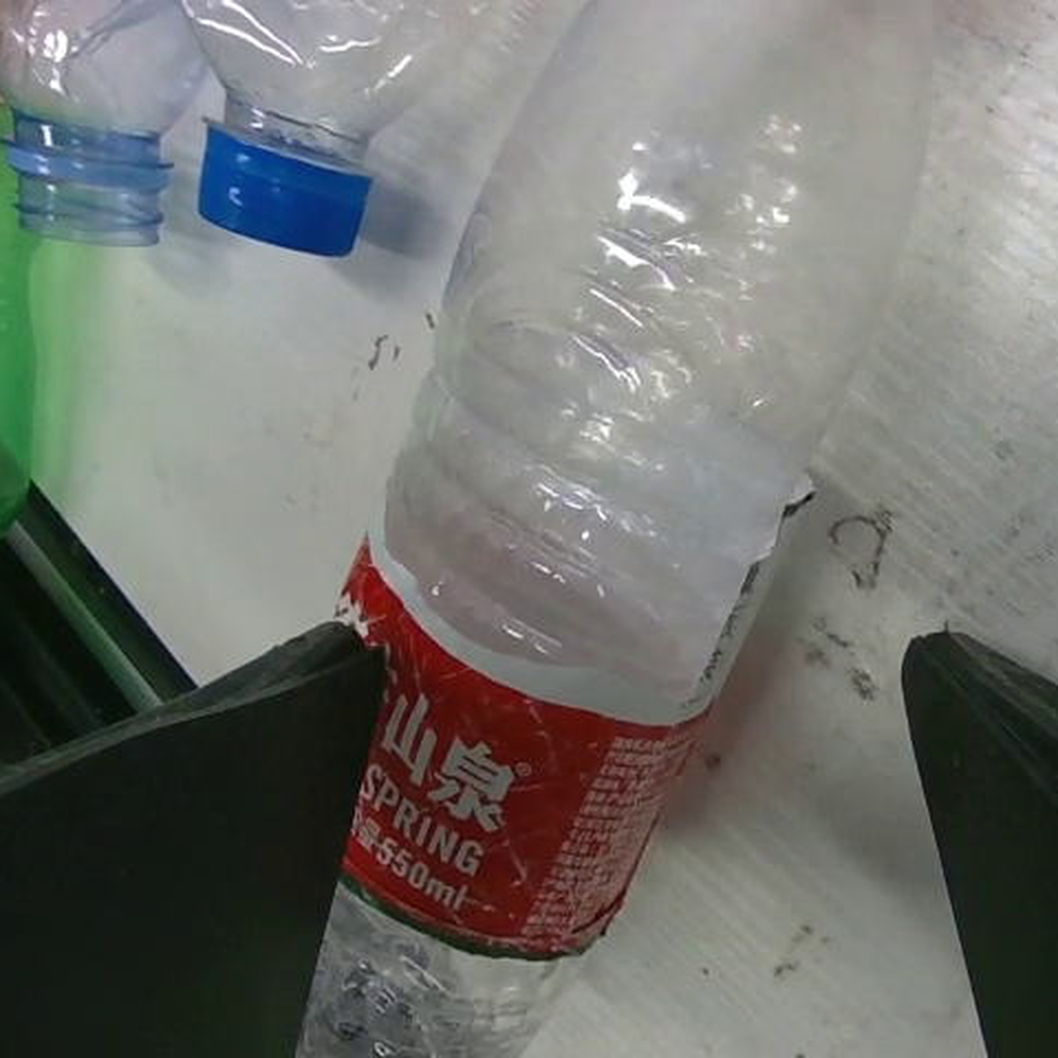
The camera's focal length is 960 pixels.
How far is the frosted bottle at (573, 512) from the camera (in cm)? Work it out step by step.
Physical span ≈ 5.4 cm
Edge pixels: (401, 454), (754, 573)
Span in the image = √((754 - 401)² + (573 - 454)²) = 373 px
Distance from the camera = focal length × physical span / span in the image = 960 × 5.4 / 373 = 13.9 cm
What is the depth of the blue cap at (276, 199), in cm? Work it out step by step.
Physical span ≈ 1.7 cm
Edge pixels: (262, 242), (292, 156)
Span in the image = √((292 - 262)² + (242 - 156)²) = 91 px
Distance from the camera = focal length × physical span / span in the image = 960 × 1.7 / 91 = 17.9 cm
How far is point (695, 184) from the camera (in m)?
0.129
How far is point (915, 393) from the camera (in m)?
0.159
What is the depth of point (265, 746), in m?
0.106
